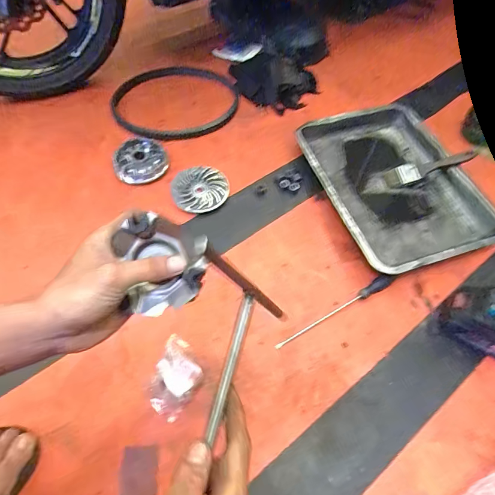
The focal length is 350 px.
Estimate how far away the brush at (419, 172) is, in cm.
74.1
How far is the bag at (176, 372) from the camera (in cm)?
51.0
